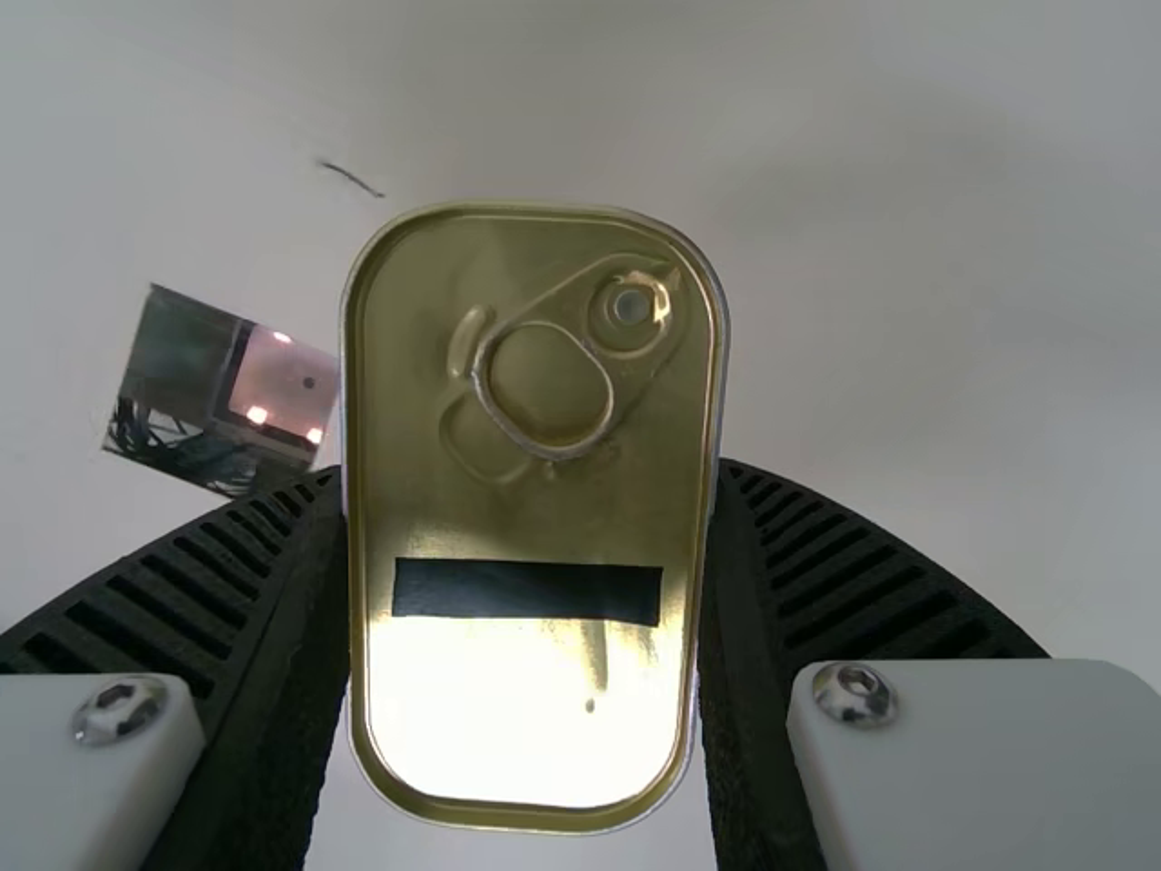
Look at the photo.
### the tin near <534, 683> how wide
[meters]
0.053

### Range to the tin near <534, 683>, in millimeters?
107

